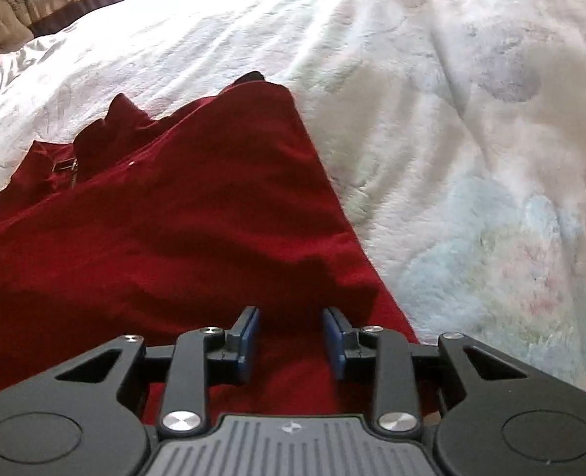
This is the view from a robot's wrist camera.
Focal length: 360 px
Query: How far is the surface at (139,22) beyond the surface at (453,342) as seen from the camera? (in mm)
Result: ~595 mm
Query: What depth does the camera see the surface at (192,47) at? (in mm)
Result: ~451 mm
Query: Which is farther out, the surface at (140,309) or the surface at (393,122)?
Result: the surface at (393,122)
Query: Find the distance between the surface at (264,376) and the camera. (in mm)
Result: ~134 mm
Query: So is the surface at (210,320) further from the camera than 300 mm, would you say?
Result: no
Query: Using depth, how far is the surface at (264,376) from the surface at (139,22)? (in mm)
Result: ~845 mm
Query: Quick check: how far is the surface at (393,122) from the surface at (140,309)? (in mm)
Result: ~190 mm
